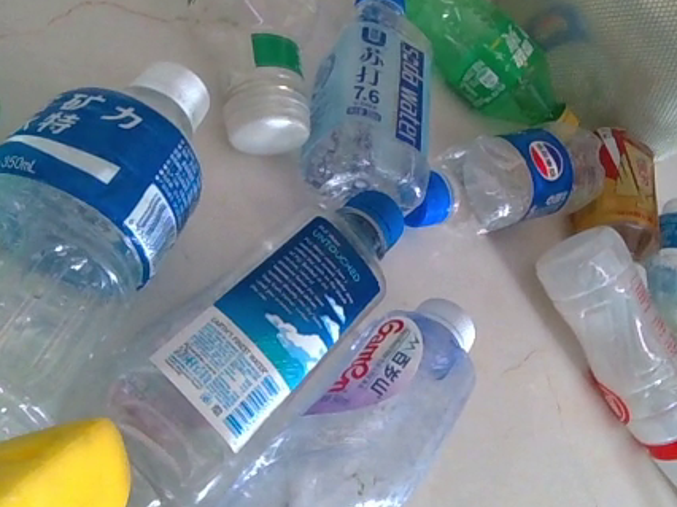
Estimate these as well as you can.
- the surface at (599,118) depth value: 45.6cm.
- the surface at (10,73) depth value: 26.9cm.
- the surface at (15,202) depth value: 19.3cm.
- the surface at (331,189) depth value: 30.1cm.
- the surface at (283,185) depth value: 32.1cm.
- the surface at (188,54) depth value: 32.4cm.
